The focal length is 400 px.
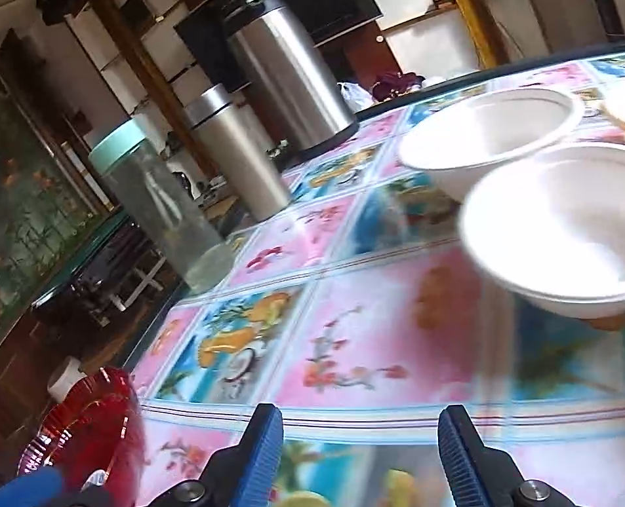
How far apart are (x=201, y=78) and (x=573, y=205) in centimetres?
301.9

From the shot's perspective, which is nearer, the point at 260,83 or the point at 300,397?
the point at 300,397

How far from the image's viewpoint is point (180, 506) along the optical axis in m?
0.07

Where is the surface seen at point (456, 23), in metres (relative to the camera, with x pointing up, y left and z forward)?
(1.391, -0.787, 1.993)

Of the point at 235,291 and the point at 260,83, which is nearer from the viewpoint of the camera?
the point at 235,291

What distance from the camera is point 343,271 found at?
1.061 ft

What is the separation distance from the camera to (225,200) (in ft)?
8.43

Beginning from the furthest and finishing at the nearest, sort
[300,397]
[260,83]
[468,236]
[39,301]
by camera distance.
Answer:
[39,301] → [260,83] → [300,397] → [468,236]

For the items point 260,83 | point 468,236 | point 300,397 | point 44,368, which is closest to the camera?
point 468,236

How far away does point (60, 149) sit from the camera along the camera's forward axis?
2.99 meters

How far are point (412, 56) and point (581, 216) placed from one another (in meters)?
2.41

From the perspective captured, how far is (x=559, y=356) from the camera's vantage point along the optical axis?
0.16m

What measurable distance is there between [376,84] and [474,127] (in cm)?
220.3

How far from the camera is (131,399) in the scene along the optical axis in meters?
0.25

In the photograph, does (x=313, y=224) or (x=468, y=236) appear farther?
(x=313, y=224)

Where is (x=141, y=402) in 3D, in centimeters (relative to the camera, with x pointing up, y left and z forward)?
(-13.3, 16.3, 33.5)

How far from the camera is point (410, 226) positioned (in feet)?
1.06

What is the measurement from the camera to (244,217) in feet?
1.95

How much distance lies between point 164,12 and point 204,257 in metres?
2.88

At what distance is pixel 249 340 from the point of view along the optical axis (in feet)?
1.04

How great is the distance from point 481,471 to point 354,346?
17.3cm

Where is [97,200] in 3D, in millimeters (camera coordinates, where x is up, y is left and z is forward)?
(524, 1927, 3239)

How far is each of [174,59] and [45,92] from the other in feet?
4.69
